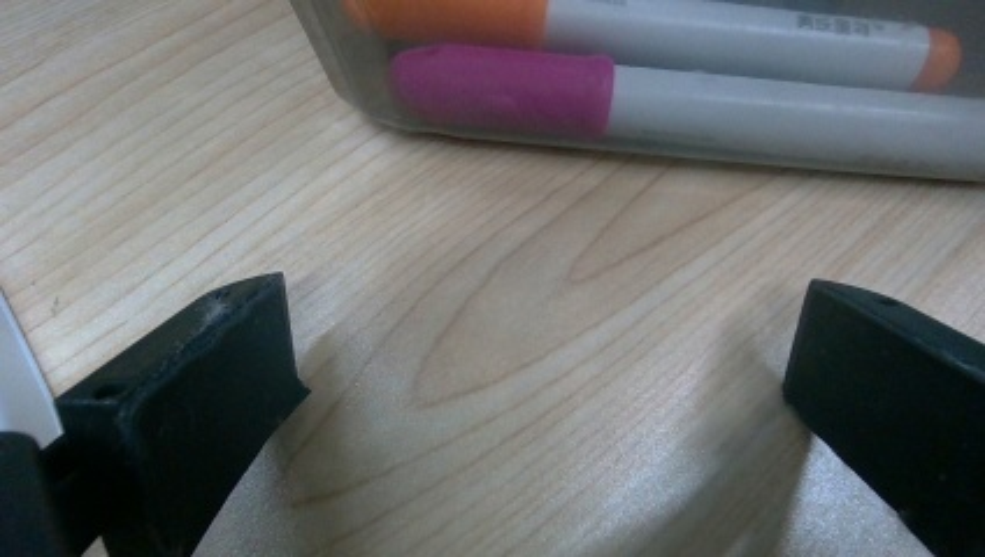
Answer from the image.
Q1. real length of the pink cap? Reply in plain English.
A1. In the real world, the longest dimension of the pink cap is about 4.5 cm.

Q2. What's the camera depth reading for the pink cap? Reply in plain English.
A2. From the lens, the pink cap is about 10.5 cm away.

